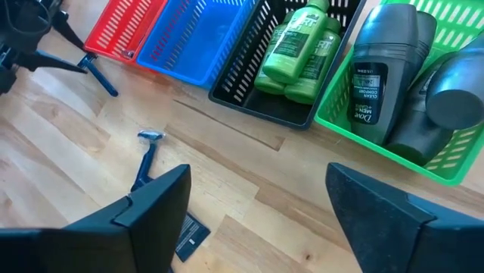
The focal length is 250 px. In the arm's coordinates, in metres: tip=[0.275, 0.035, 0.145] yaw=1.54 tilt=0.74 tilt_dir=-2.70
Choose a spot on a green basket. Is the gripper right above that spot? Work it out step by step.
Green basket: pixel (457, 14)
Where the gripper would land: (311, 194)
Offset right in the picture ≈ 0.138 m
Offset up in the picture ≈ 0.147 m
Picture right, in the arm's axes = (cos(yaw), sin(yaw)) = (cos(1.54), sin(1.54)) = (0.031, 1.000)
Picture up, in the arm's axes = (-sin(yaw), cos(yaw)) = (-1.000, 0.031)
Move = offset right × picture right + offset up × picture up = 0.138 × (0.031, 1.000) + 0.147 × (-1.000, 0.031) = (-0.143, 0.143) m
Goal = tip + move = (0.275, 0.035) + (-0.143, 0.143) = (0.132, 0.178) m
Distance to move = √((-0.143)² + 0.143²) = 0.202 m
Lined up (within 0.02 m)? 0.202 ≥ 0.02, so no
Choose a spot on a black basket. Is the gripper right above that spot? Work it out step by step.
Black basket: pixel (234, 93)
Where the gripper would land: (311, 194)
Offset right in the picture ≈ -0.073 m
Offset up in the picture ≈ 0.112 m
Picture right, in the arm's axes = (cos(yaw), sin(yaw)) = (cos(1.54), sin(1.54)) = (0.031, 1.000)
Picture up, in the arm's axes = (-sin(yaw), cos(yaw)) = (-1.000, 0.031)
Move = offset right × picture right + offset up × picture up = -0.073 × (0.031, 1.000) + 0.112 × (-1.000, 0.031) = (-0.114, -0.070) m
Goal = tip + move = (0.275, 0.035) + (-0.114, -0.070) = (0.161, -0.035) m
Distance to move = √((-0.114)² + (-0.070)²) = 0.134 m
Lined up (within 0.02 m)? 0.134 ≥ 0.02, so no
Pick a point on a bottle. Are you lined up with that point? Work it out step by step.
Bottle: pixel (301, 92)
Where the gripper would land: (311, 194)
Offset right in the picture ≈ 0.001 m
Offset up in the picture ≈ 0.099 m
Picture right, in the arm's axes = (cos(yaw), sin(yaw)) = (cos(1.54), sin(1.54)) = (0.031, 1.000)
Picture up, in the arm's axes = (-sin(yaw), cos(yaw)) = (-1.000, 0.031)
Move = offset right × picture right + offset up × picture up = 0.001 × (0.031, 1.000) + 0.099 × (-1.000, 0.031) = (-0.099, 0.004) m
Goal = tip + move = (0.275, 0.035) + (-0.099, 0.004) = (0.176, 0.039) m
Distance to move = √((-0.099)² + 0.004²) = 0.099 m
Lined up (within 0.02 m)? 0.099 ≥ 0.02, so no
